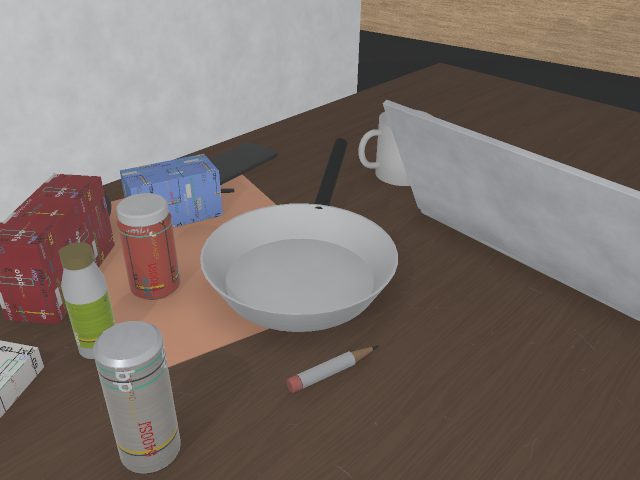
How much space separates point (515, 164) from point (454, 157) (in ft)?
0.307

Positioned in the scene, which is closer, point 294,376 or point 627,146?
point 294,376

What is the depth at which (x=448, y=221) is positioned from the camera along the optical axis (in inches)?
34.19

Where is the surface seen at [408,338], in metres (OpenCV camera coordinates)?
(0.099, 0.110, 0.674)

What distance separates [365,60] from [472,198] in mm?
3161

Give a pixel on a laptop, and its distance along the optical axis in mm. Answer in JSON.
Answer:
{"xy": [525, 206], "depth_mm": 695}

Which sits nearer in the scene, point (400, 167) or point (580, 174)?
point (580, 174)

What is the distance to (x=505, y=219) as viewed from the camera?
2.459 ft

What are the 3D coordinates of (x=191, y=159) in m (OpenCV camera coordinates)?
(-0.188, -0.118, 0.880)

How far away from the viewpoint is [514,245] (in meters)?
0.783

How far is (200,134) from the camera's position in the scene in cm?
144.4

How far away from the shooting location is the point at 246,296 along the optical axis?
0.725m

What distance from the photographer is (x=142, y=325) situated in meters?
0.485

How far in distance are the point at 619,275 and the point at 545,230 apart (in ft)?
0.304

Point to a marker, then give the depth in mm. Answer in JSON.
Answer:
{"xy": [326, 369], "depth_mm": 613}

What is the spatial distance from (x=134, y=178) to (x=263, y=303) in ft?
0.891

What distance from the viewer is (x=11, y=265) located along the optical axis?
2.110 feet

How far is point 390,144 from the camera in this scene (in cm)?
95.3

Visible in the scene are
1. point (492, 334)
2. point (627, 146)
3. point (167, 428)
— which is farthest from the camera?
point (627, 146)
